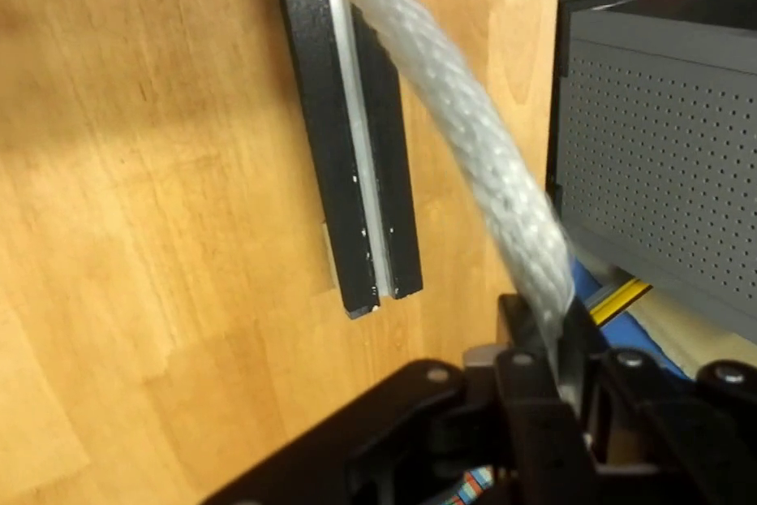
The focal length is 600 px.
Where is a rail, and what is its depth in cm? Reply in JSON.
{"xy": [329, 140], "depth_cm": 39.7}
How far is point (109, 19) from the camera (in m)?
0.355
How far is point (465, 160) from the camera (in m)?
0.134
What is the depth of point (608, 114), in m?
1.186
